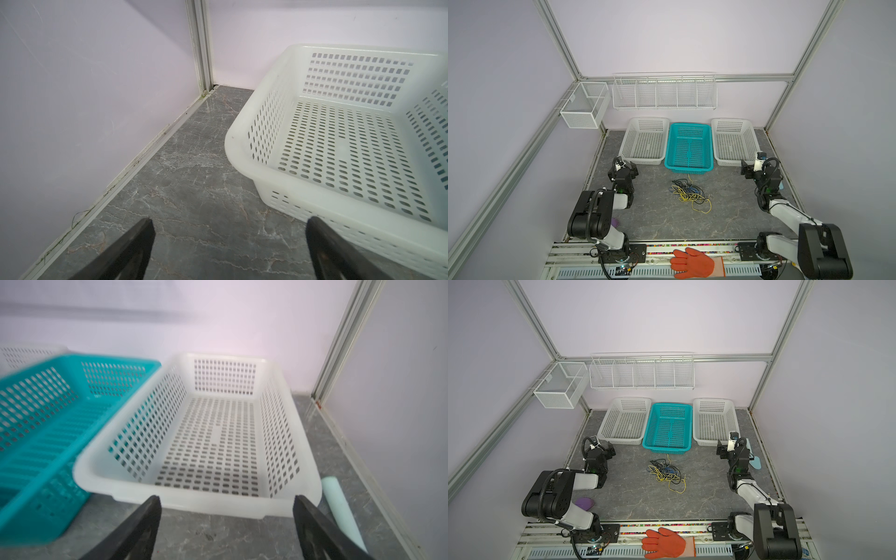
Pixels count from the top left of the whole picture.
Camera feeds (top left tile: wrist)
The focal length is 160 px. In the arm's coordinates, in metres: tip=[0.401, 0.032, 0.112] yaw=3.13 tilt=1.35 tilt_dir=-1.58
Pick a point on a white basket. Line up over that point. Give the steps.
White basket: pixel (242, 155)
Going straight down, the gripper lands at: (229, 275)
Error right in the picture ~ 0.014 m
Error up in the picture ~ 0.047 m
Picture right, in the arm's axes = (cos(yaw), sin(yaw)) = (cos(3.13), sin(3.13)) = (-1.000, 0.012)
Picture up, in the arm's axes = (-sin(yaw), cos(yaw)) = (-0.012, -1.000)
Move = error right * picture right + error up * picture up = 0.014 * (-1.000, 0.012) + 0.047 * (-0.012, -1.000) = (-0.015, -0.047) m
Target = tip + move = (0.401, 0.032) + (-0.015, -0.047) = (0.386, -0.015) m
Distance to move = sqrt((-0.015)**2 + (-0.047)**2) = 0.049 m
Lined up already (within 0.02 m)? 0.049 >= 0.02, so no
